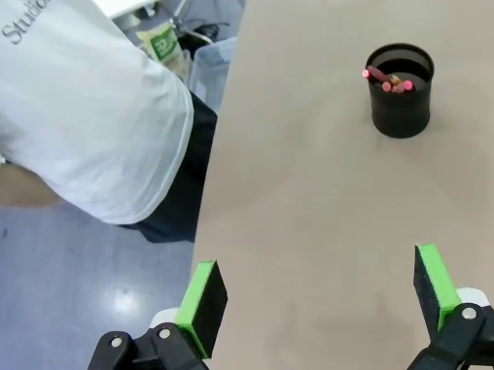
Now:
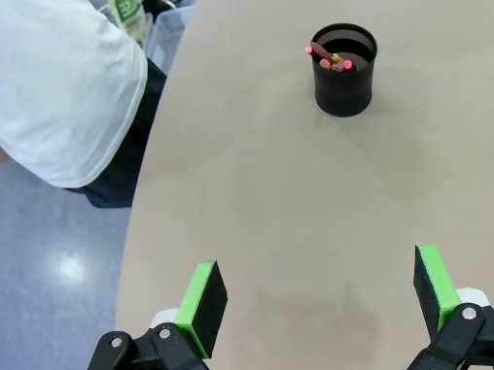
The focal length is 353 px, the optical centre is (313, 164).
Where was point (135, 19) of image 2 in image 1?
[173, 57]
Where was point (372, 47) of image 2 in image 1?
[429, 65]
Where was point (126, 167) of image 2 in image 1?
[181, 200]
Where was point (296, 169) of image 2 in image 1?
[361, 194]
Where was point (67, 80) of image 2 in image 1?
[115, 119]
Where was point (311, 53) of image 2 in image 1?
[368, 77]
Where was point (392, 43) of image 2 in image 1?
[443, 56]
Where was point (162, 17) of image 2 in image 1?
[200, 53]
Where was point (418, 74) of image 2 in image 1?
[472, 85]
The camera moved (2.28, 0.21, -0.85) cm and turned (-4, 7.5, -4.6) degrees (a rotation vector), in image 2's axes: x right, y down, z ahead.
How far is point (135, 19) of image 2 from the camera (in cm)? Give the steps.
In image 1: (173, 57)
Lens distortion: too large to triangulate
Depth ≈ 159.9 cm
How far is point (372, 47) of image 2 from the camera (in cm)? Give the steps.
In image 1: (429, 65)
Lens distortion: too large to triangulate
Depth ≈ 41.9 cm
